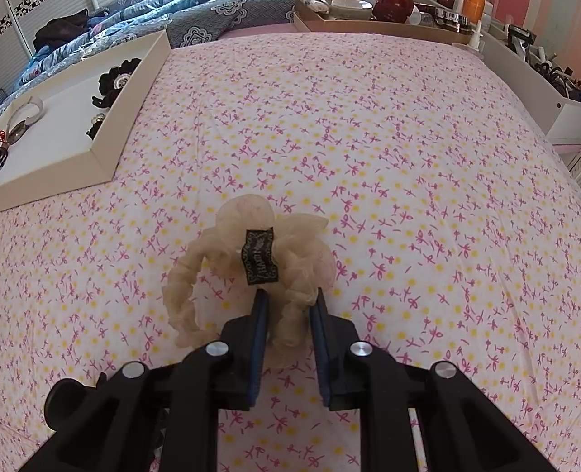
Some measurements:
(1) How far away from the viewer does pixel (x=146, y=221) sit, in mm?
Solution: approx. 156 mm
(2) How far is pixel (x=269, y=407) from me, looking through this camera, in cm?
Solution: approx. 10.7 cm
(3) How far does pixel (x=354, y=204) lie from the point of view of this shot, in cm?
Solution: approx. 15.5 cm
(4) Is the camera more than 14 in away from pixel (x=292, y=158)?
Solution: no
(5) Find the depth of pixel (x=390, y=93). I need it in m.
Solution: approx. 0.209 m
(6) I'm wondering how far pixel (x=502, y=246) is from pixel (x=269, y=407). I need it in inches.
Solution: approx. 6.2 in
